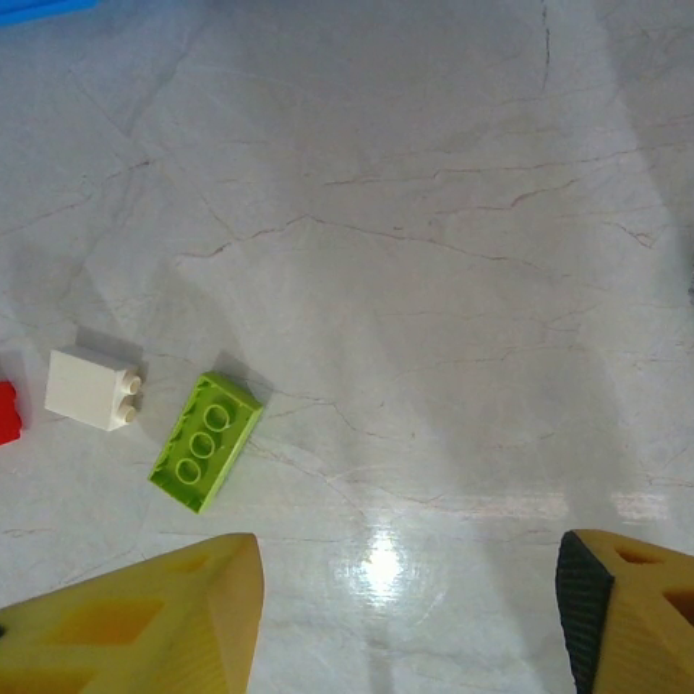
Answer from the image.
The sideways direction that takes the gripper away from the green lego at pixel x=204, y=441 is right.
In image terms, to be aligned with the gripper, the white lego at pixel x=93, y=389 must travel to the right.
